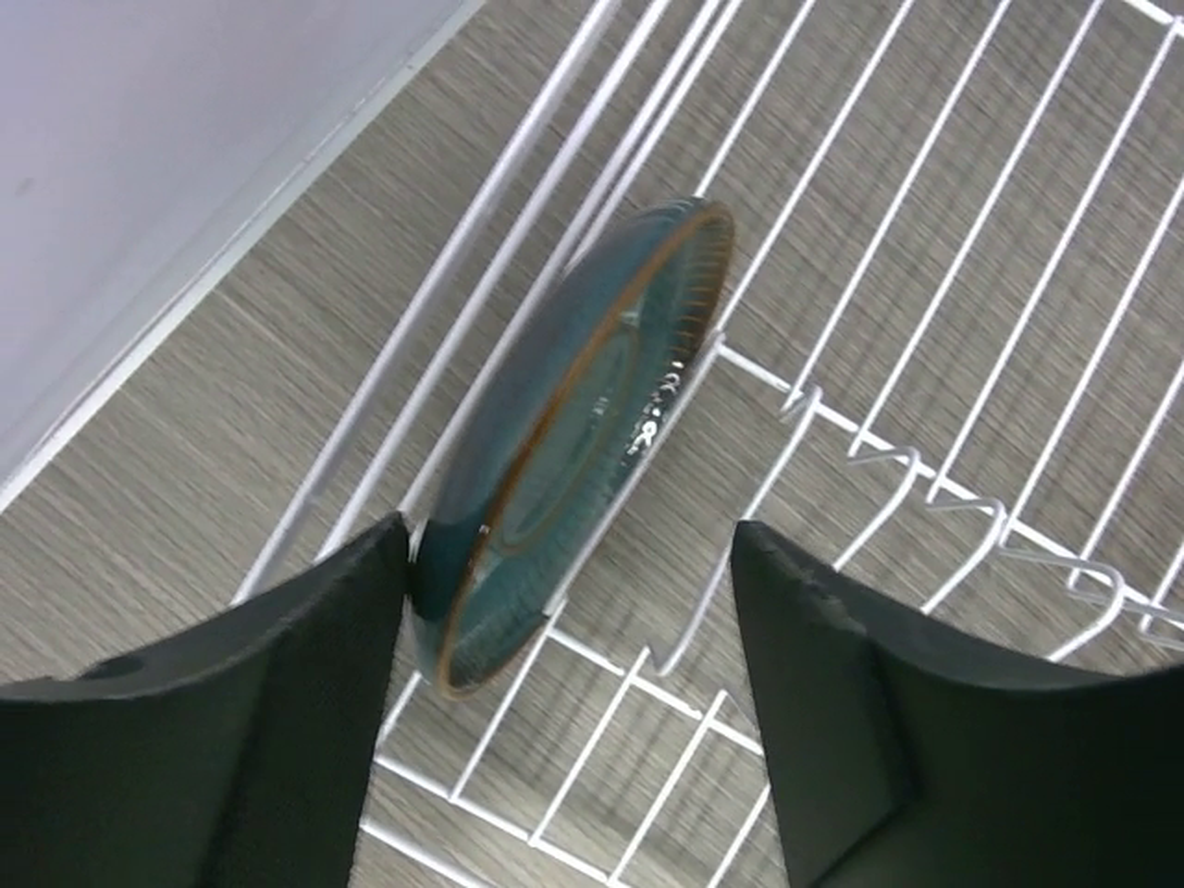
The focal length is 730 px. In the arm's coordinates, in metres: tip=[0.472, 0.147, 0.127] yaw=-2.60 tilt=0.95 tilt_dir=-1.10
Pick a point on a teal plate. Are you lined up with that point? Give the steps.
Teal plate: pixel (515, 546)
Going straight down, the gripper lands at: (559, 526)
Error right in the picture ≈ -0.013 m
Error up in the picture ≈ -0.005 m
Picture right, in the arm's axes = (cos(yaw), sin(yaw)) = (cos(-2.60), sin(-2.60)) = (-0.857, -0.516)
Picture up, in the arm's axes = (-sin(yaw), cos(yaw)) = (0.516, -0.857)
Move = error right × picture right + error up × picture up = -0.013 × (-0.857, -0.516) + (-0.005) × (0.516, -0.857) = (0.009, 0.011) m
New position = tip + move = (0.472, 0.147) + (0.009, 0.011) = (0.481, 0.158) m
Length of the move = √(0.009² + 0.011²) = 0.014 m
Lined up (within 0.02 m)? 0.014 < 0.02, so yes
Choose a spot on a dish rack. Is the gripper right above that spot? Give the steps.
Dish rack: pixel (1075, 337)
Going straight down, the gripper lands at: (559, 526)
Error right in the picture ≈ 0.199 m
Error up in the picture ≈ 0.068 m
Picture right, in the arm's axes = (cos(yaw), sin(yaw)) = (cos(-2.60), sin(-2.60)) = (-0.857, -0.516)
Picture up, in the arm's axes = (-sin(yaw), cos(yaw)) = (0.516, -0.857)
Move = error right × picture right + error up × picture up = 0.199 × (-0.857, -0.516) + 0.068 × (0.516, -0.857) = (-0.135, -0.161) m
New position = tip + move = (0.472, 0.147) + (-0.135, -0.161) = (0.337, -0.014) m
Length of the move = √((-0.135)² + (-0.161)²) = 0.210 m
Lined up (within 0.02 m)? 0.210 ≥ 0.02, so no
